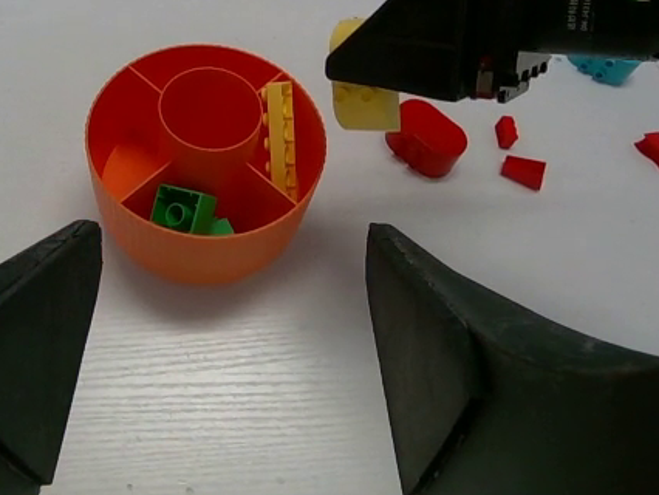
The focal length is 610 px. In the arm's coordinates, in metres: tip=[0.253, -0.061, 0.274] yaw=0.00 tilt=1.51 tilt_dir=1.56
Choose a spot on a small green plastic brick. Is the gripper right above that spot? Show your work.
Small green plastic brick: at (183, 209)
Spot straight below the gripper: (176, 449)
Offset right in the picture ≈ -0.009 m
Offset up in the picture ≈ 0.114 m
Picture right, in the arm's axes = (cos(yaw), sin(yaw)) = (cos(0.00), sin(0.00)) = (1.000, 0.000)
Picture up, in the arm's axes = (-sin(yaw), cos(yaw)) = (0.000, 1.000)
Move = offset right * picture right + offset up * picture up = -0.009 * (1.000, 0.000) + 0.114 * (0.000, 1.000) = (-0.009, 0.114) m
Target = tip + move = (0.253, -0.061) + (-0.009, 0.114) = (0.244, 0.053) m
Distance to move = sqrt((-0.009)^2 + 0.114^2) = 0.114 m
Lined up (within 0.02 m)? 0.114 >= 0.02, so no
